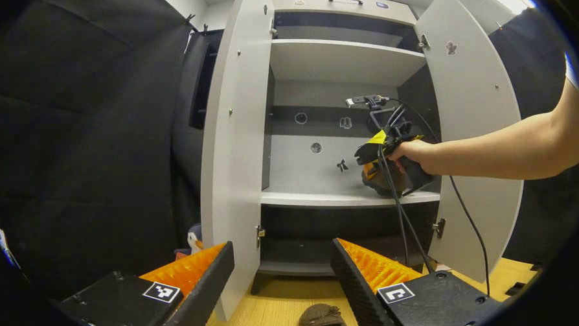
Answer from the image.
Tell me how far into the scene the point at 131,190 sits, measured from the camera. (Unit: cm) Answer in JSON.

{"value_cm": 59.2}

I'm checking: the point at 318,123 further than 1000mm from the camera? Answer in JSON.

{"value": false}

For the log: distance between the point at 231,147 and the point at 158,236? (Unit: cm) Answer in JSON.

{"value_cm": 77.3}

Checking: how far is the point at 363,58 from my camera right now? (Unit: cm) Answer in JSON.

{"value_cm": 50.5}

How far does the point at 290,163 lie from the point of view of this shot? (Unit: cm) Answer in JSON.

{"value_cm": 68.9}

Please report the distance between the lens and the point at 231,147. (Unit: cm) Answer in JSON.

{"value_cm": 23.3}

